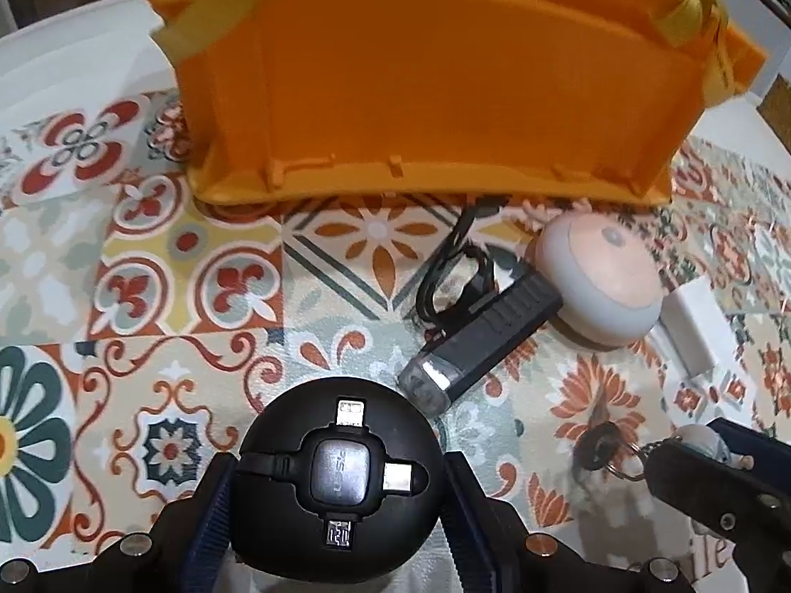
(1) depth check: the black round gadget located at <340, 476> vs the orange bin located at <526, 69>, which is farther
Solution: That would be the orange bin.
